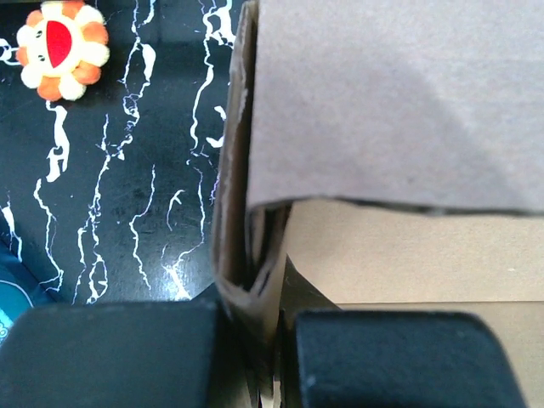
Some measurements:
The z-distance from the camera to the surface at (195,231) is 0.216 metres.
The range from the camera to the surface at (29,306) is 0.185 metres.
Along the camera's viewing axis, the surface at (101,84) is 0.226 metres out.
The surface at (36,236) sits 0.212 metres from the camera.
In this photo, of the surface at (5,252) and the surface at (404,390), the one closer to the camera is the surface at (404,390).
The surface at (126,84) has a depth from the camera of 0.227 metres.
